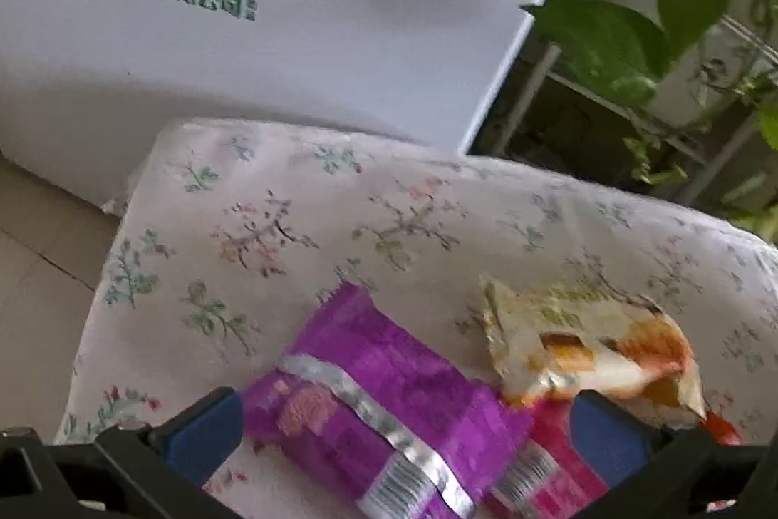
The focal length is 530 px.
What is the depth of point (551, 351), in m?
0.22
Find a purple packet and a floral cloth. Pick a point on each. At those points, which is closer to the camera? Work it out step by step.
Purple packet: at (360, 406), depth ≈ 18.7 cm
Floral cloth: at (245, 222), depth ≈ 26.5 cm
Compare the depths: 18.7 < 26.5
Closer to the camera: purple packet
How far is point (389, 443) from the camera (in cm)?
18.4
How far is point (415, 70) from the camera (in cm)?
29.6
